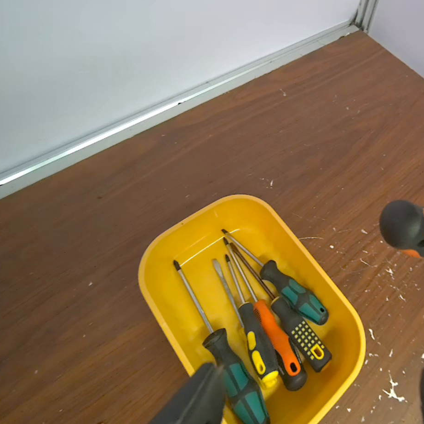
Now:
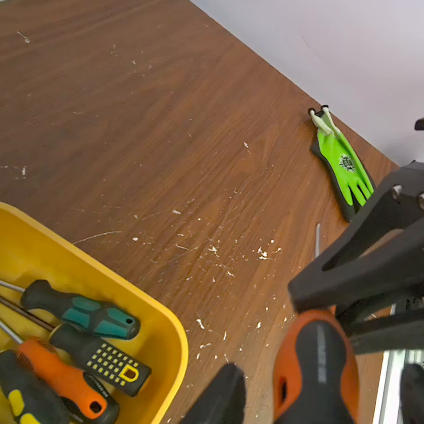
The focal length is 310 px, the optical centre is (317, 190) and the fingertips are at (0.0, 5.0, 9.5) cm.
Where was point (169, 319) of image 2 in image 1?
[354, 318]
